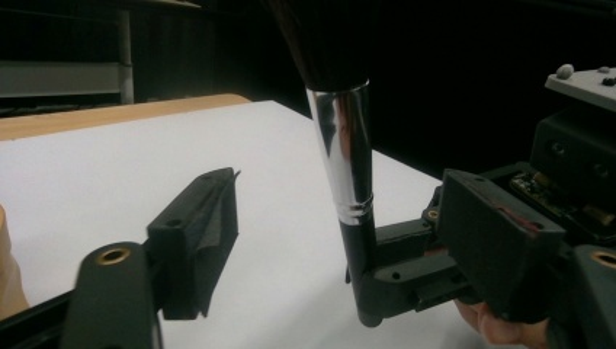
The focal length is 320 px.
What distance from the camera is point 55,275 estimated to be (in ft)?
0.675

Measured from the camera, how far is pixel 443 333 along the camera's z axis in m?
0.240

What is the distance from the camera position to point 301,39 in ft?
0.214

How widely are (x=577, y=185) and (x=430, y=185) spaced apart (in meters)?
0.328

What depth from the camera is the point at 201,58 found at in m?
2.235

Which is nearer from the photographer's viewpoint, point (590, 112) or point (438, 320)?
point (590, 112)

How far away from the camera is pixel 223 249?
0.270ft

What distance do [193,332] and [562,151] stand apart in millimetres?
224

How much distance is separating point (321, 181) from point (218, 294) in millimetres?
209

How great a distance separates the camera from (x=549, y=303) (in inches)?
2.69

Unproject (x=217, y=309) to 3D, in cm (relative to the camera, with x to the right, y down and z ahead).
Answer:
(-6.2, 9.1, 21.4)

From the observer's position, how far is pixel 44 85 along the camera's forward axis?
1.391 metres

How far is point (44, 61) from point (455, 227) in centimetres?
180.7

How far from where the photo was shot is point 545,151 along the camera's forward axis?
152 mm

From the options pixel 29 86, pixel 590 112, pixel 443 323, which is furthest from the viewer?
pixel 29 86

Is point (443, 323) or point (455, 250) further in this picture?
point (443, 323)

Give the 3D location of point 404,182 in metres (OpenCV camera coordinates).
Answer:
(0.138, 0.011, 0.454)

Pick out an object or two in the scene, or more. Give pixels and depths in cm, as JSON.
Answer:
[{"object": "polished metal collar", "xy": [346, 146], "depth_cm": 8.2}]
